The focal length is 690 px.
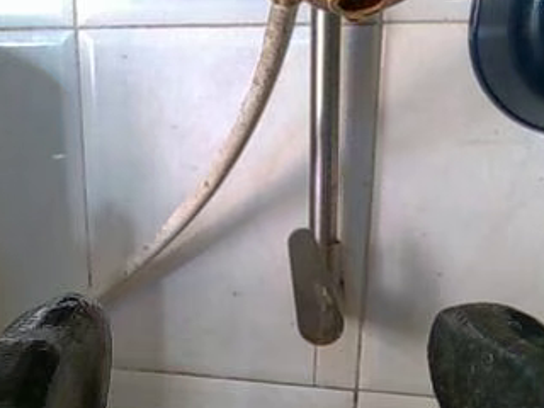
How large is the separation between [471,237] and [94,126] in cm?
25.2

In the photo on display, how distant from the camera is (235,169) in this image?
443mm

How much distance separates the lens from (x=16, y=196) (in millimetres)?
465

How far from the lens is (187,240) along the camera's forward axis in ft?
1.489

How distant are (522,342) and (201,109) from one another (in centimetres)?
37.3

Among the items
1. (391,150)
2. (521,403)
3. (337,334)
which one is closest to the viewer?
(521,403)

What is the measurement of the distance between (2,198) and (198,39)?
0.176 metres

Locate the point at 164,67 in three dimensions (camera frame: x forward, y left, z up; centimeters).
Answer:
(43.9, 6.9, 8.6)

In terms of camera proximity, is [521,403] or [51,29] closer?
[521,403]

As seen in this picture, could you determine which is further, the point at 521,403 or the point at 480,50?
the point at 480,50

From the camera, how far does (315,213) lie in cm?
40.9

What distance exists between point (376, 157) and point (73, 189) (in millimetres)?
202

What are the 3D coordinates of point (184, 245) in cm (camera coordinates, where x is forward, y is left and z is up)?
(45.5, 5.9, -2.8)

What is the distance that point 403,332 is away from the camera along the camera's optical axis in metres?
0.450

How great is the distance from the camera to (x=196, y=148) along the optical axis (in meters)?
0.445

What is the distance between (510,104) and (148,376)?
0.966ft

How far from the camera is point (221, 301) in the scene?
46.0 centimetres

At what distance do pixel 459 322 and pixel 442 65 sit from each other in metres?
0.343

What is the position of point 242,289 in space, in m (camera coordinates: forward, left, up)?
(0.458, 0.021, -0.058)

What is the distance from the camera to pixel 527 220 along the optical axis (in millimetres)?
430

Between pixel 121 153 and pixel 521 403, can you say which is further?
pixel 121 153

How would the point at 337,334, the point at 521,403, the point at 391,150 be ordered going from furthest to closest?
the point at 391,150, the point at 337,334, the point at 521,403

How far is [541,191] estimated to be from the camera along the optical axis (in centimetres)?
42.7
